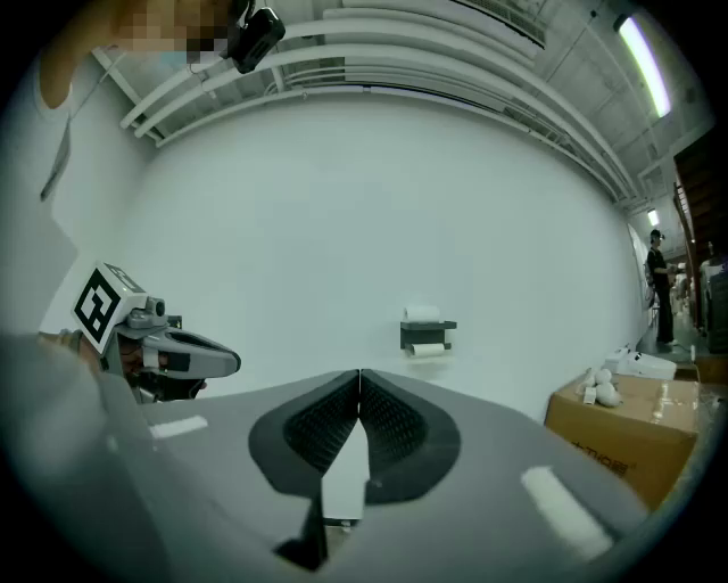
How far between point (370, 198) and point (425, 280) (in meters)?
0.39

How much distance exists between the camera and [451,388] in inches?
22.34

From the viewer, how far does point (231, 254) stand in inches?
23.24

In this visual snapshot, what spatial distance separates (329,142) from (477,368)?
1199mm

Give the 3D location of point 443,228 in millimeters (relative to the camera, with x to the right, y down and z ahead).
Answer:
(328, -243, 648)

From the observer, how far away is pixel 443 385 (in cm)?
56.6

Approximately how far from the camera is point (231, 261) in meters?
0.59

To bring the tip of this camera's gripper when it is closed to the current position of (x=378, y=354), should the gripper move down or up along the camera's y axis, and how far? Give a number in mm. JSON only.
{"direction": "down", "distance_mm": 180}

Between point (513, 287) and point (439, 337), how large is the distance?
1.446 feet

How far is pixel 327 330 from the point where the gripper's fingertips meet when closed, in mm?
492

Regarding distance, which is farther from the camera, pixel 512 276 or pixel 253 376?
pixel 512 276

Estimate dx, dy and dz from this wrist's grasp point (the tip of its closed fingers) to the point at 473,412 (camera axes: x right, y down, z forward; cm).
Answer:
(5.2, -0.2, -5.3)

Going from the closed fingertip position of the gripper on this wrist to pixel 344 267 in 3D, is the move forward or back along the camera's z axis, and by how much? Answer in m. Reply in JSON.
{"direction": "forward", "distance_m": 0.500}

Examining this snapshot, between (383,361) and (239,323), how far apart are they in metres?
0.55

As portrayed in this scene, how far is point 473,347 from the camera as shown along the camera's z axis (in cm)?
59.0

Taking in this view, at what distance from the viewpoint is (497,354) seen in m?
0.59

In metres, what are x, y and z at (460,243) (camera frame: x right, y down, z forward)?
(0.400, -0.184, 0.643)

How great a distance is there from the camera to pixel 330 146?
67.6 cm

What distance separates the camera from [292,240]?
608mm

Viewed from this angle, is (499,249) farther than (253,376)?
Yes

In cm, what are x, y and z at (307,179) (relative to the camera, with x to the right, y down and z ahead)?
(-23.5, -46.2, 64.5)

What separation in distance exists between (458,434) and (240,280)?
74.0cm

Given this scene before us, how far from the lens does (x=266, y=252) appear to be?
0.60 meters

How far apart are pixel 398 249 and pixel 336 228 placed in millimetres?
248
